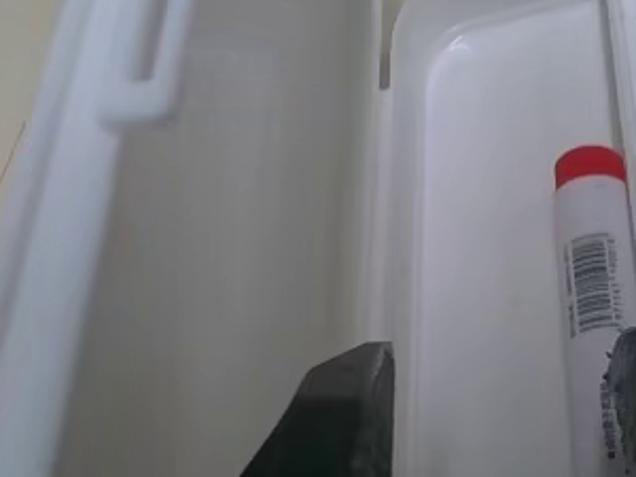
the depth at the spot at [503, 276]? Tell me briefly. About 165 millimetres.
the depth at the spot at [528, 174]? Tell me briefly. About 174 millimetres.
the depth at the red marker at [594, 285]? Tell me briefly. About 149 millimetres.
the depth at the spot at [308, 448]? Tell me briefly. About 77 millimetres.
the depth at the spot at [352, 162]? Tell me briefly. About 187 millimetres.
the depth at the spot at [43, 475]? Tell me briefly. About 67 millimetres.
